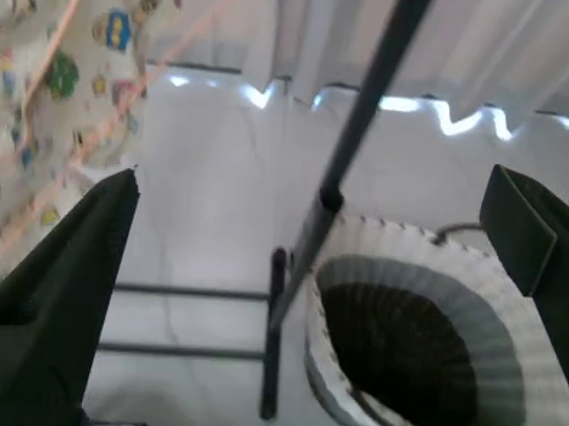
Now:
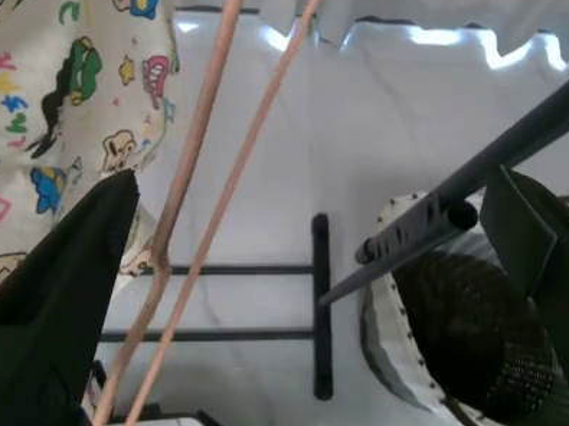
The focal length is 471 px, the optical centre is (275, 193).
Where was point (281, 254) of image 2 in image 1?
[239, 281]
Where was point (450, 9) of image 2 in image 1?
[407, 81]
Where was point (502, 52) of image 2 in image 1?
[453, 121]
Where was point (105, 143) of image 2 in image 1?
[75, 133]
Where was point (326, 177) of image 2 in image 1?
[288, 217]
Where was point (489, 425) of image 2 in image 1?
[389, 417]
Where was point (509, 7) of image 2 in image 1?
[457, 82]
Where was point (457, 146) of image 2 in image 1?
[409, 198]
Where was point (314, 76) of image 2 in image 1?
[285, 130]
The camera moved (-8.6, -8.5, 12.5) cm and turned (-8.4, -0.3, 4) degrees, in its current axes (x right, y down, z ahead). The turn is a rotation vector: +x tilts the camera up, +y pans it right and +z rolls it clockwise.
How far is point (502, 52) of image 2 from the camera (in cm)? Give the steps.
Match in image 1: (453, 121)
Lens distortion: small
With the camera's turn undone = (453, 121) rotated by (8.4, 0.3, -4) degrees = (454, 35)
Disparity in x = 454 - 502 = -48 px
Pixels from centre = 454 - 275 = 179 px
Depth = (focal length * move right - pixels from centre * move ahead) / disparity = (471 * (-8.6) - 179 * 12.5) / (-48) = (-4050.6 - 2237.5) / (-48) = -6288.1 / (-48) = 131.0 cm
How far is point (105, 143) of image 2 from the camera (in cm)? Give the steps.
Match in image 1: (75, 133)
Lens distortion: small
With the camera's turn undone = (75, 133) rotated by (8.4, 0.3, -4) degrees = (66, 76)
Disparity in y = 76 - 143 = -67 px
Pixels from centre = 76 - 193 = -117 px
Depth = (focal length * move down - pixels from centre * move ahead) / disparity = (471 * (-8.5) - (-117) * 12.5) / (-67) = (-4003.5 - (-1462.5)) / (-67) = -2541 / (-67) = 37.9 cm
